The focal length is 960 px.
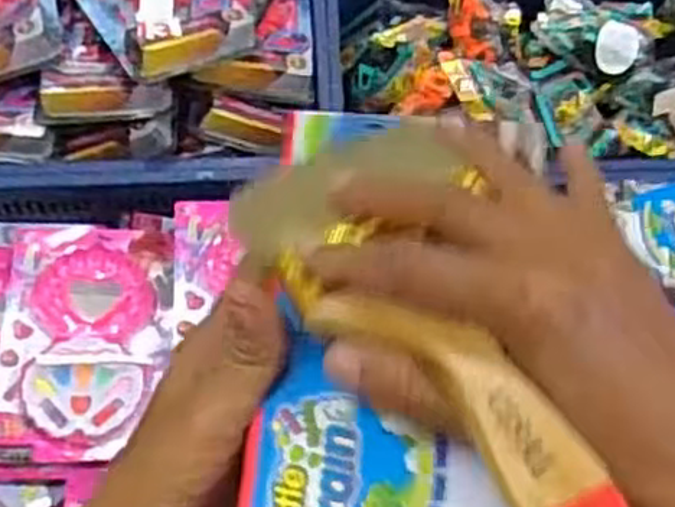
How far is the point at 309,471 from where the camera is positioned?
0.967 feet

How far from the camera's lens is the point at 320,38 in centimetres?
127.4

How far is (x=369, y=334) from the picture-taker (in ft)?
0.917

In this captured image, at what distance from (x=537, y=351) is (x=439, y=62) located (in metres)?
1.161

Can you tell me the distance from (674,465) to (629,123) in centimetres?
120.7

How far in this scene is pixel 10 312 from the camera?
1.093 meters

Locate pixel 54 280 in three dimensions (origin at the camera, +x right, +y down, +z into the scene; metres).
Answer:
(-0.316, 0.030, 1.091)

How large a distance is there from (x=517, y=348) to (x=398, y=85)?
1.121 m

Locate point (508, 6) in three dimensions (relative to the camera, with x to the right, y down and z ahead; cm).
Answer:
(25.7, -37.0, 141.5)

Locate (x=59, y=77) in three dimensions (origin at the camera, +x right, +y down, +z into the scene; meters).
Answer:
(-0.336, -0.214, 1.170)

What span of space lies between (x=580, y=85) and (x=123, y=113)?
2.243ft

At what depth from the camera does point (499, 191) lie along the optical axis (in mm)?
309

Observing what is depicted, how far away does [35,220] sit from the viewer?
1.209m

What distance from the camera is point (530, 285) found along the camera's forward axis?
25.2 centimetres

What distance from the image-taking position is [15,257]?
112.4cm

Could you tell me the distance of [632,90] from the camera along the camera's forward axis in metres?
1.431
